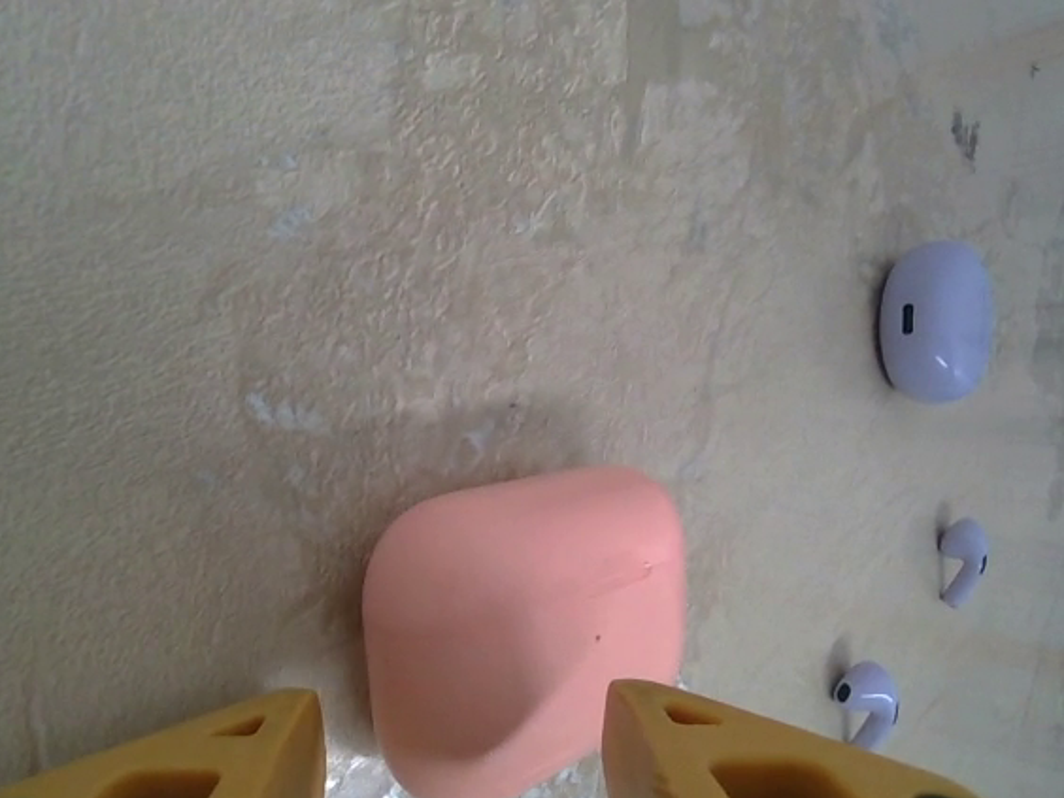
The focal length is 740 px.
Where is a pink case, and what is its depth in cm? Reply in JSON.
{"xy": [517, 595], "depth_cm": 10.0}
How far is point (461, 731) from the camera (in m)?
0.097
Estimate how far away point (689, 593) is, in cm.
16.4
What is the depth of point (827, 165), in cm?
20.0
